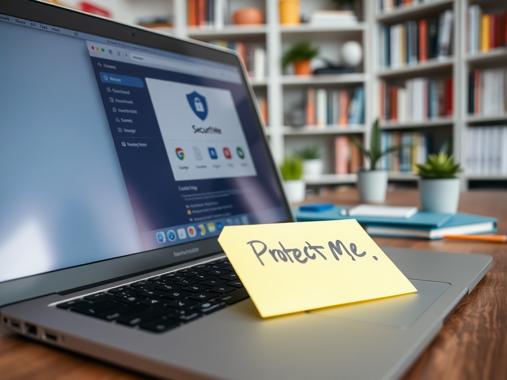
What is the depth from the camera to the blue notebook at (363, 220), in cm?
76.3
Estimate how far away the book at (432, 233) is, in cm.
73.0
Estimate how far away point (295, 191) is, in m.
1.34
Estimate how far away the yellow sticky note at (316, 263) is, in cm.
35.2
